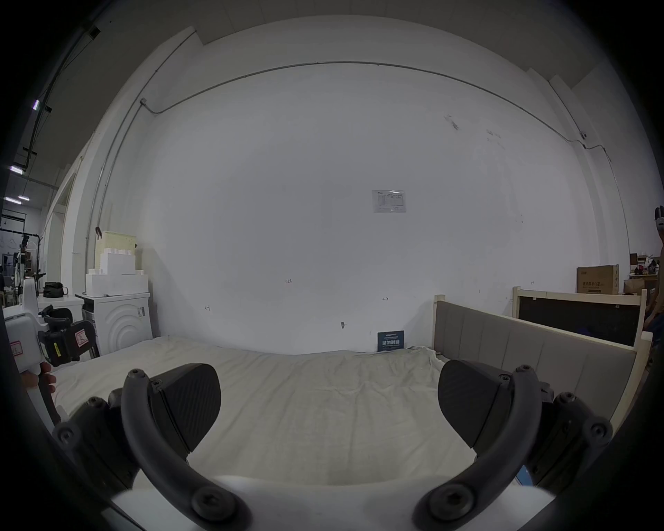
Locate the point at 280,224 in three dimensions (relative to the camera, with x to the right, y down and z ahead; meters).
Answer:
(-0.340, -0.272, 1.252)

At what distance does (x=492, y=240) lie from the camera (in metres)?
1.191

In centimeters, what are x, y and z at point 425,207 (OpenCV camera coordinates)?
(64.2, -40.1, 122.3)

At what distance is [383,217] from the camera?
1.231m

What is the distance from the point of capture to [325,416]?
0.547 meters

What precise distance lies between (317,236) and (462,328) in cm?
98.0

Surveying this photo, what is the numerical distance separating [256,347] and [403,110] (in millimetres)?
2198

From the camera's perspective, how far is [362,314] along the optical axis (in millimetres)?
1208

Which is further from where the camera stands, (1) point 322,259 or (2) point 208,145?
(2) point 208,145

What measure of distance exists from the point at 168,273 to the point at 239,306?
75.8 centimetres

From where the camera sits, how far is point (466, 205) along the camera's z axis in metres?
1.211

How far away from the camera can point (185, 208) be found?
4.237 feet

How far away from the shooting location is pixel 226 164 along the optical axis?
1.292 meters

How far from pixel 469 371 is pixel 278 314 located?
126.0 centimetres

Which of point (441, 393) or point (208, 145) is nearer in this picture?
point (441, 393)

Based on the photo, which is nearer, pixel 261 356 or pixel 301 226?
pixel 261 356

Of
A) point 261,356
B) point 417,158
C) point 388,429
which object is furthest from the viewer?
point 417,158

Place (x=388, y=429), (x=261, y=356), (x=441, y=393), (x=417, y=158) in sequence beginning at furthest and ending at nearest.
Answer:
1. (x=417, y=158)
2. (x=261, y=356)
3. (x=388, y=429)
4. (x=441, y=393)

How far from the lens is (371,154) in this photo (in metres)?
1.252

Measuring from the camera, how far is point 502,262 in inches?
46.46

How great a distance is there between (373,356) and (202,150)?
2128 mm

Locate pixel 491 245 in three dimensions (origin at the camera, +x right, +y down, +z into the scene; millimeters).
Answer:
(1230, -155, 1190)

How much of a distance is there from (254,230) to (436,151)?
1.501m
